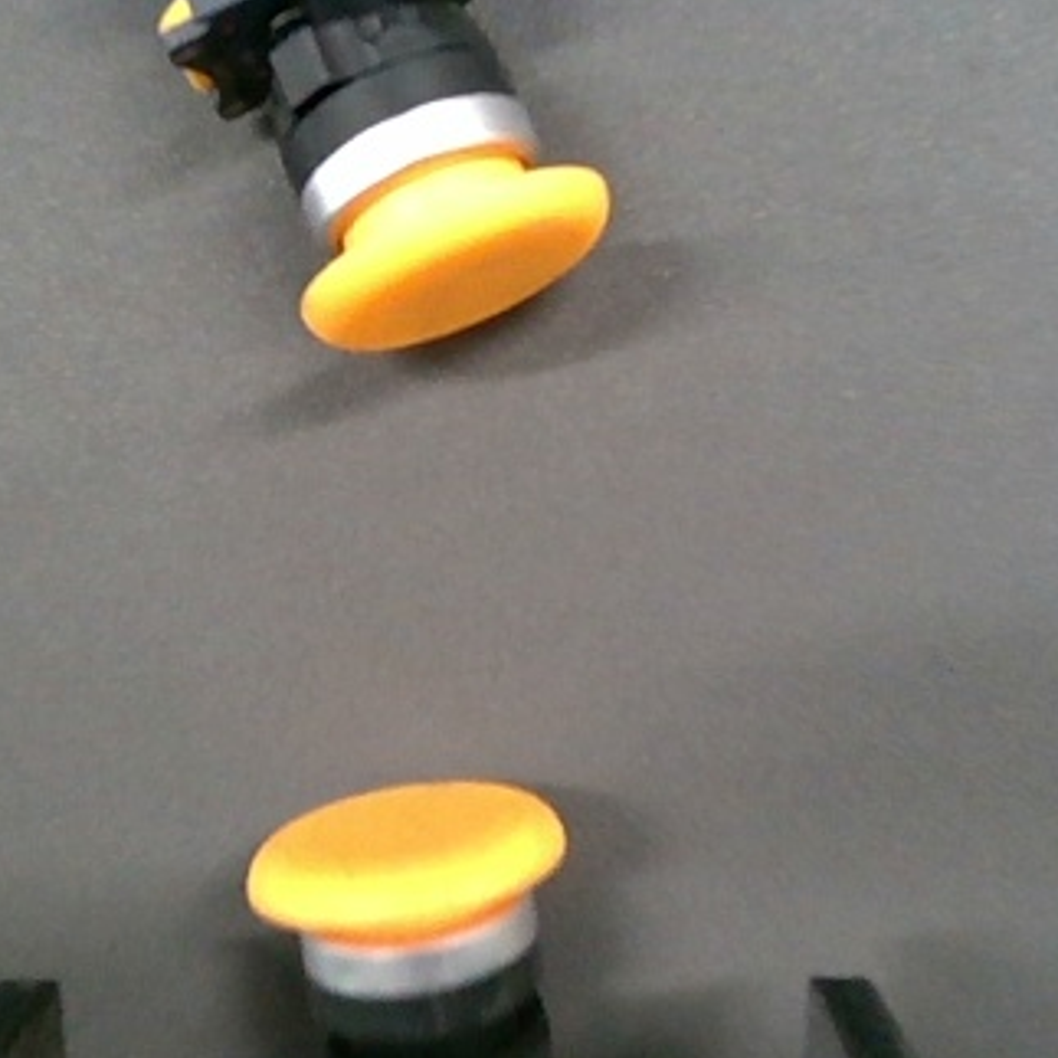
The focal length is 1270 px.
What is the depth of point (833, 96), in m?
0.164
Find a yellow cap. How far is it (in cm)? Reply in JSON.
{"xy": [473, 230], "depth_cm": 13.9}
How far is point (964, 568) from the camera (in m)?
0.167
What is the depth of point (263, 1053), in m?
0.177
